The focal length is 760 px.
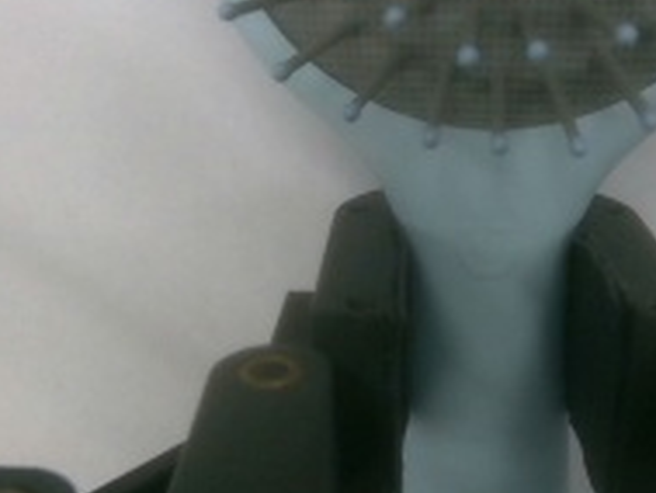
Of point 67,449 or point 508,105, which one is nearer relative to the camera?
point 508,105

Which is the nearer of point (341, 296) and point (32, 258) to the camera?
point (341, 296)

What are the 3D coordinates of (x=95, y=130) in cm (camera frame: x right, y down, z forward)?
(-4.0, -2.0, 13.5)

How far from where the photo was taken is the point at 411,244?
0.09m

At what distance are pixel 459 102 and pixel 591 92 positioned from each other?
0.01 m

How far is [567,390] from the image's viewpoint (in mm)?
89

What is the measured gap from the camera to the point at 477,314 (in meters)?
0.09

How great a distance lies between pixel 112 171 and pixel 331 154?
0.04 m

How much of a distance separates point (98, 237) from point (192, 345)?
0.082ft

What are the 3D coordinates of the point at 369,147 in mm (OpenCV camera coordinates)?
(5, -11, 86)

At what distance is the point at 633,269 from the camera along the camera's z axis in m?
0.08

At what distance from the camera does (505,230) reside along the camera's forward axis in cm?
8.4

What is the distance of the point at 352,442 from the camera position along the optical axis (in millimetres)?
78

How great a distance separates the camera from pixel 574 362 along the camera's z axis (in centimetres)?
8.6

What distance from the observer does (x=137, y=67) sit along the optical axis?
0.13 meters

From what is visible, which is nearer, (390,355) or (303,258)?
(390,355)

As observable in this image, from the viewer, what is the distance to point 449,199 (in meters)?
0.08

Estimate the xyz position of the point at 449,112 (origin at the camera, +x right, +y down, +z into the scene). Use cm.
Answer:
(1.3, -1.5, 8.1)

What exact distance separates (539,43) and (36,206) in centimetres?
9.7

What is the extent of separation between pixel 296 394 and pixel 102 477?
0.09m
